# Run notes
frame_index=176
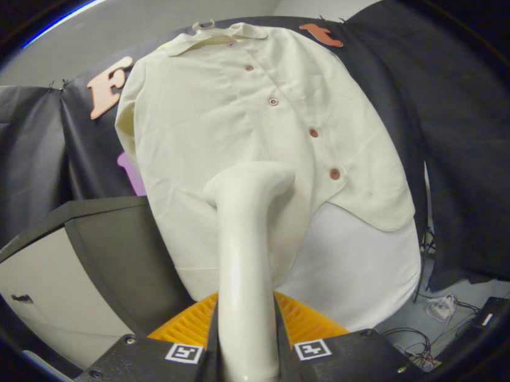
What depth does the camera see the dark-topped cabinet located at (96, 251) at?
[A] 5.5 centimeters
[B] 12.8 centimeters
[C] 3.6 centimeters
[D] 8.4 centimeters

[B] 12.8 centimeters

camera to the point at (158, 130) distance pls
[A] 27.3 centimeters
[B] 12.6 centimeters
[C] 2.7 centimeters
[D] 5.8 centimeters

[A] 27.3 centimeters

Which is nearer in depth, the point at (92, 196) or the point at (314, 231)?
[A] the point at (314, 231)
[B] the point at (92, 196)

[A] the point at (314, 231)

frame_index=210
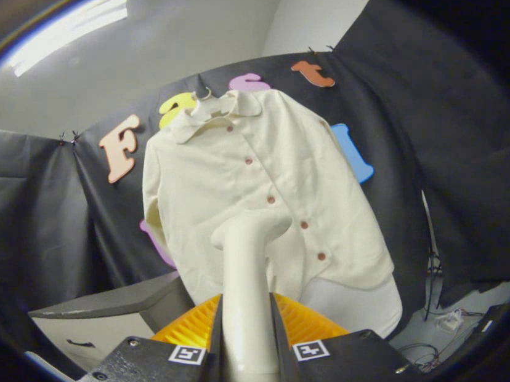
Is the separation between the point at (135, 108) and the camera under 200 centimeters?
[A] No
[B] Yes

[B] Yes

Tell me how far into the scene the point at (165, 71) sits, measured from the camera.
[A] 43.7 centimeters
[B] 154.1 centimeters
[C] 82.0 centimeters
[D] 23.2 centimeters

[B] 154.1 centimeters

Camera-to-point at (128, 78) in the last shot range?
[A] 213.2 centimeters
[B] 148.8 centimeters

[B] 148.8 centimeters

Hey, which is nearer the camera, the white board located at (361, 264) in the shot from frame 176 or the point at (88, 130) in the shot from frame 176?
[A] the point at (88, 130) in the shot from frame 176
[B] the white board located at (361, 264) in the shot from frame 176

[B] the white board located at (361, 264) in the shot from frame 176

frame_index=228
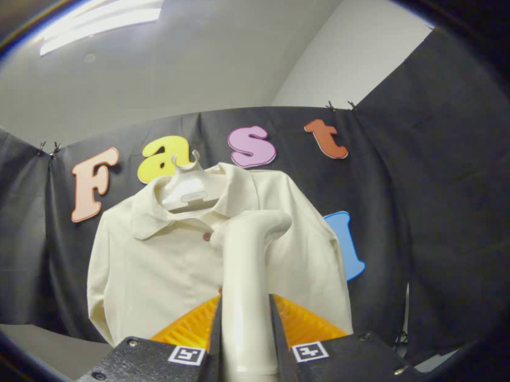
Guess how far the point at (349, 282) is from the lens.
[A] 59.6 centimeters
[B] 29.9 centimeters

[A] 59.6 centimeters

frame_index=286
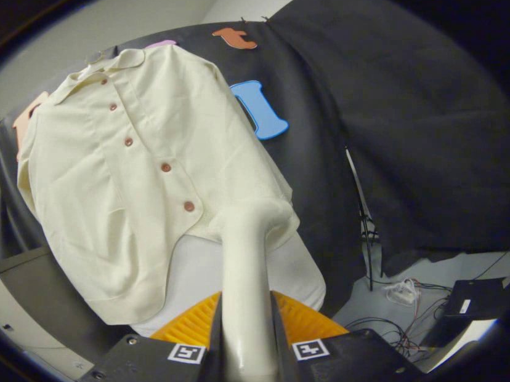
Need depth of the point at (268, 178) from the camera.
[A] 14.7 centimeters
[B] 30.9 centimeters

[B] 30.9 centimeters

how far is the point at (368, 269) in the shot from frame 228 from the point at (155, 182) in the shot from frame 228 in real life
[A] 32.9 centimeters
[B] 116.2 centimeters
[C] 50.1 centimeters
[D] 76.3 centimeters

[D] 76.3 centimeters

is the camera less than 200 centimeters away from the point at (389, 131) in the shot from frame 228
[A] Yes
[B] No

[A] Yes

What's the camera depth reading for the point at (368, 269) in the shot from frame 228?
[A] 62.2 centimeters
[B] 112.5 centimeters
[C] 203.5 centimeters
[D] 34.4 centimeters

[A] 62.2 centimeters

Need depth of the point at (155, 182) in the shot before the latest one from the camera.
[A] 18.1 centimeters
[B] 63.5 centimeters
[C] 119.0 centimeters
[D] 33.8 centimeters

[D] 33.8 centimeters

